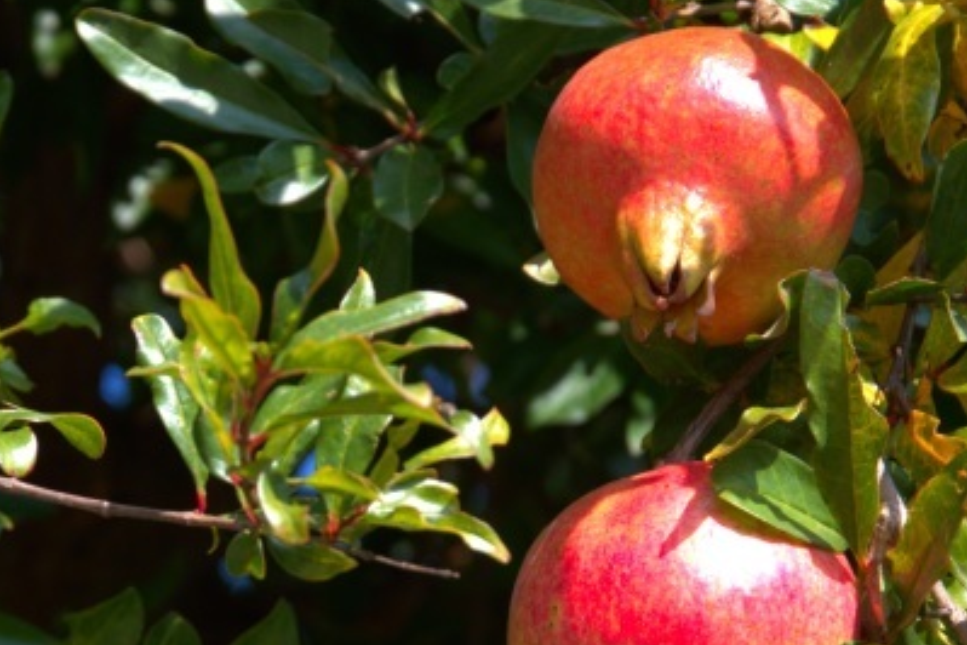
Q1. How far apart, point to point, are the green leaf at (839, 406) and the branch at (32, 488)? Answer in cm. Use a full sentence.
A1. The green leaf at (839, 406) and the branch at (32, 488) are 16.0 centimetres apart.

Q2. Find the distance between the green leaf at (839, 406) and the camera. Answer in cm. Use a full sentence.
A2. The estimated depth of the green leaf at (839, 406) from the camera is 77.2 centimetres.

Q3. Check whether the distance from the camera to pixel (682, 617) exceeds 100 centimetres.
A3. nope

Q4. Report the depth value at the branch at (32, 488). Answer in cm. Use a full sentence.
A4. Seen from the camera, the branch at (32, 488) lies at a depth of 79.5 centimetres.

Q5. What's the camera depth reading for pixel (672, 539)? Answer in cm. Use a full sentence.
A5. Seen from the camera, pixel (672, 539) lies at a depth of 77.9 centimetres.

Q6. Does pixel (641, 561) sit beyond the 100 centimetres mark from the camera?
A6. nope

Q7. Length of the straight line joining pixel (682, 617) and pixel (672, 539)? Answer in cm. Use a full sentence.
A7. A straight line from pixel (682, 617) to pixel (672, 539) would be 1.7 centimetres long.

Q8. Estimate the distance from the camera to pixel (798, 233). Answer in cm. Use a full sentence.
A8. The photo places pixel (798, 233) at a depth of 81.5 centimetres.

